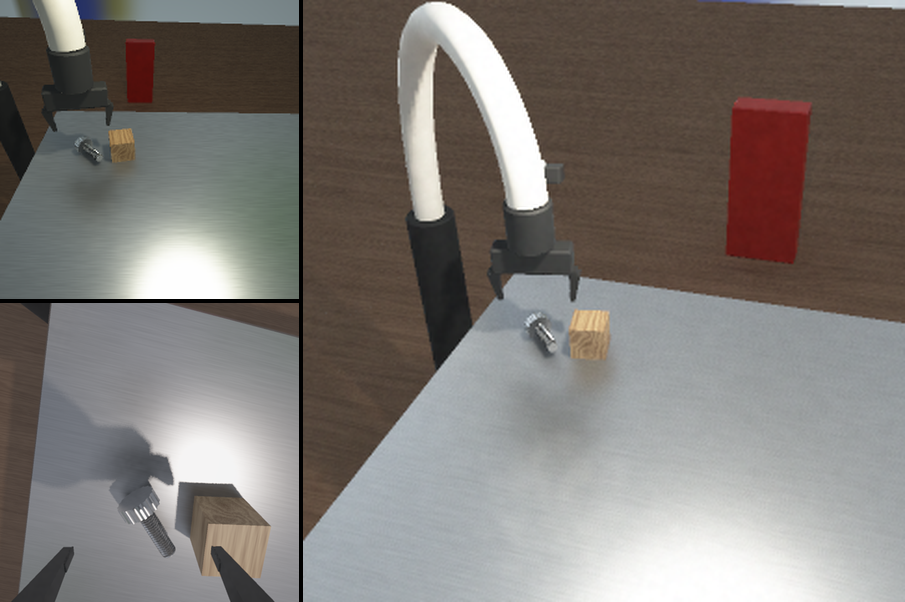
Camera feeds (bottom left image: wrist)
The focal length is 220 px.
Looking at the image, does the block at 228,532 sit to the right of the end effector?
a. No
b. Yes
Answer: b
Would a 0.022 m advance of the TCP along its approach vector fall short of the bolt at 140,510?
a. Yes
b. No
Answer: a
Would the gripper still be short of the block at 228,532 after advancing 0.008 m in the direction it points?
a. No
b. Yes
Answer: b
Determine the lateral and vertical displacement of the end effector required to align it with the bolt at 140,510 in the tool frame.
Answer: left by 0.002 m, up by 0.012 m
